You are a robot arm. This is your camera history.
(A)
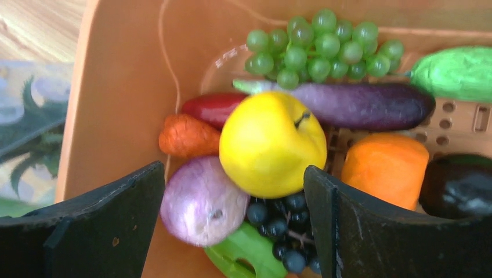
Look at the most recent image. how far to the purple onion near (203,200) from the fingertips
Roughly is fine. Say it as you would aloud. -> five centimetres
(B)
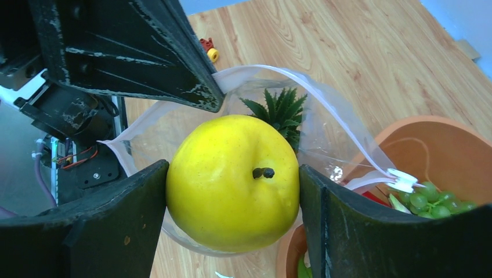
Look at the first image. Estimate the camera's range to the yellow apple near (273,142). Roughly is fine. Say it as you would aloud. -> fifteen centimetres
